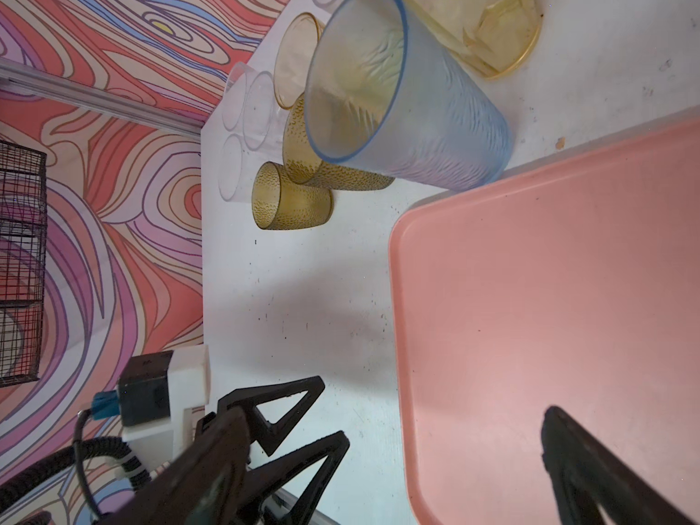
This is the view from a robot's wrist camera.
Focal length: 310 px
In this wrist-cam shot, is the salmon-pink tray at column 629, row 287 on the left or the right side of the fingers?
right

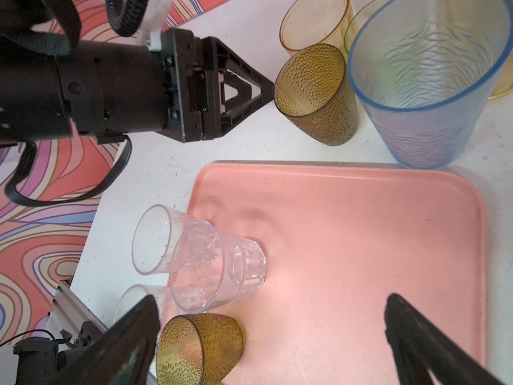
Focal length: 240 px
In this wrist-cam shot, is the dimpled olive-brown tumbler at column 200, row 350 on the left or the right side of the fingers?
left

